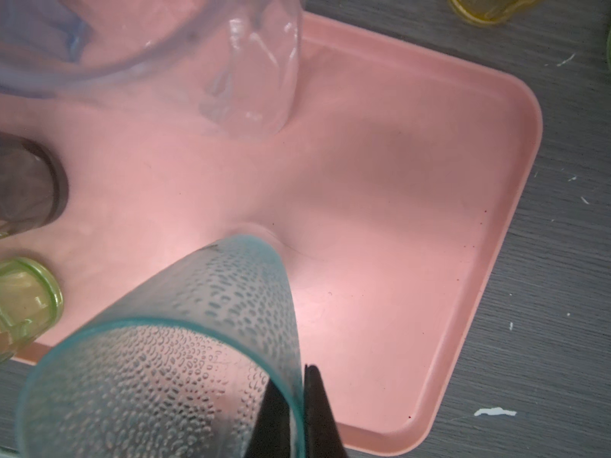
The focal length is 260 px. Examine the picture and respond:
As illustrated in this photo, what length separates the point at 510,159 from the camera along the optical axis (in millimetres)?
172

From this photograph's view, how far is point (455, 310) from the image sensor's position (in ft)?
0.627

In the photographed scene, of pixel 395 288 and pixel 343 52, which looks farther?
pixel 395 288

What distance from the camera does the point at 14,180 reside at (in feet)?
0.499

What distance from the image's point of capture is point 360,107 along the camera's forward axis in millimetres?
171

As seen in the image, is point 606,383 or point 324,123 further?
point 606,383

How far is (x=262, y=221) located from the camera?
0.610 feet

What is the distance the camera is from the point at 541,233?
184 mm

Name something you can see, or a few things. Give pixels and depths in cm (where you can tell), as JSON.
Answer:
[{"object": "teal glass", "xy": [194, 317]}, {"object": "tray", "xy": [413, 199], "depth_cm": 18.0}]

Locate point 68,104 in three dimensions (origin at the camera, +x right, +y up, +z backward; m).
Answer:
(-0.162, 0.080, -0.177)

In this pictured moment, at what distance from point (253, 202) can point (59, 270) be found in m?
0.160

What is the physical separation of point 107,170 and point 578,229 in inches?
13.35

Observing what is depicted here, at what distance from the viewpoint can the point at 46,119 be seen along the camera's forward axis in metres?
0.179

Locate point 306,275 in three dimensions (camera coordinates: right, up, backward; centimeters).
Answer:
(0.0, -3.3, -19.2)

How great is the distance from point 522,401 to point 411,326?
114 millimetres

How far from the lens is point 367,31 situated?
16.2cm

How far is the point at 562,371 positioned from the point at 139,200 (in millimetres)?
347
